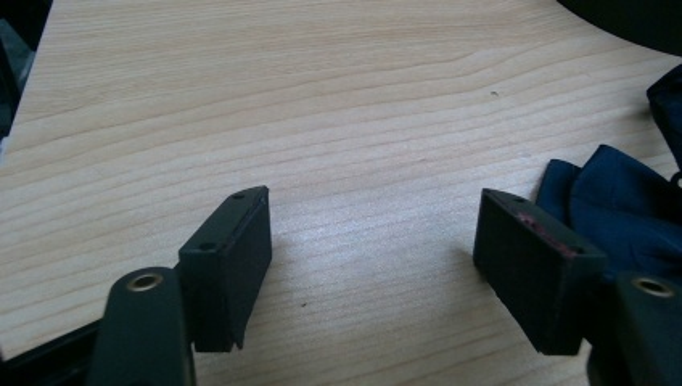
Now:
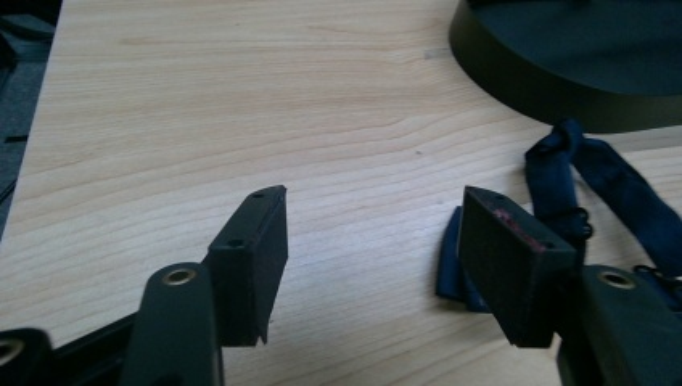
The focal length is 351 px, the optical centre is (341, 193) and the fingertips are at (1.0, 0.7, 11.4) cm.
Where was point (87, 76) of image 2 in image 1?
[95, 13]
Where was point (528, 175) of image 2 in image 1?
[655, 119]
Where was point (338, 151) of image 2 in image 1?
[389, 92]
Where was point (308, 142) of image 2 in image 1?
[351, 82]
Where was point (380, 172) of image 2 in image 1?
[444, 118]
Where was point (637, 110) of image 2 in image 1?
out of view
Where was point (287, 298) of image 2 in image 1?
[324, 275]
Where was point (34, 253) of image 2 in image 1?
[23, 212]
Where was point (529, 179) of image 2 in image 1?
[658, 123]
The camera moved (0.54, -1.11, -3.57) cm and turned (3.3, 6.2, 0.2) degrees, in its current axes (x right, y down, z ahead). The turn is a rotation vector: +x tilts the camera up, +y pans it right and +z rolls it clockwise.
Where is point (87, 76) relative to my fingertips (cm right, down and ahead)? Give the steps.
Match in image 1: (95, 13)
Lens distortion: small
Without the rotation = (95, 13) rotated by (-3.3, -6.2, -0.2) degrees = (41, 25)
Disparity in y = 25 − 76 = -51 px
Pixels from centre = 25 − 193 = -168 px
Depth = (focal length × move down − pixels from centre × move ahead) / disparity = (351 × (-1.11) − (-168) × (-3.57)) / (-51) = (-389.61 − 599.76) / (-51) = -989.37 / (-51) = 19.4 cm
Right of the camera ≈ -14.2 cm
Down from the camera ≈ -6.6 cm
From the fingertips = (right, down, depth) − fingertips = (-14.2, -6.6, 19.4) − (1.0, 0.7, 11.4) = (-15.2, -7.3, 8.0) cm
Between the fingers? no
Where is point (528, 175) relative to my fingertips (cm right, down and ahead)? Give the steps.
Match in image 1: (655, 119)
Lens distortion: small
Without the rotation = (655, 119) rotated by (-3.3, -6.2, -0.2) degrees = (590, 144)
Disparity in x = 590 − 528 = 62 px
Pixels from centre = 590 − 341 = 249 px
Depth = (focal length × move right − pixels from centre × move ahead) / disparity = (351 × 0.54 − 249 × (-3.57)) / 62 = (189.54 − (-888.93)) / 62 = 1078.47 / 62 = 17.4 cm
Right of the camera = (x − centre x) × depth / focal length = (528 − 341) × 17.4 / 351 = 9.3 cm
Down from the camera = (y − centre y) × depth / focal length = (175 − 193) × 17.4 / 351 = -0.9 cm
From the fingertips = (right, down, depth) − fingertips = (9.3, -0.9, 17.4) − (1.0, 0.7, 11.4) = (8.3, -1.6, 6.0) cm
Between the fingers? no
